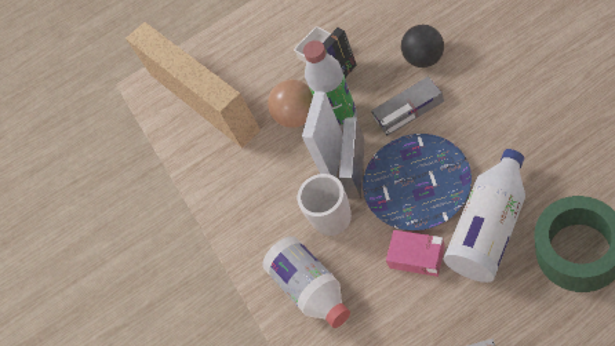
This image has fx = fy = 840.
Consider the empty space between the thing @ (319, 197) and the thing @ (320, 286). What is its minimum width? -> 0.028 m.
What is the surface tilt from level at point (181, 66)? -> 0°.
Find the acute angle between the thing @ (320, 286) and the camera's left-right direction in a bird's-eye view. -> 51°.
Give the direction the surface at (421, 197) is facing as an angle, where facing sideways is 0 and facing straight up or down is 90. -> 90°.
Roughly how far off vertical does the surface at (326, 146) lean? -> 0°.
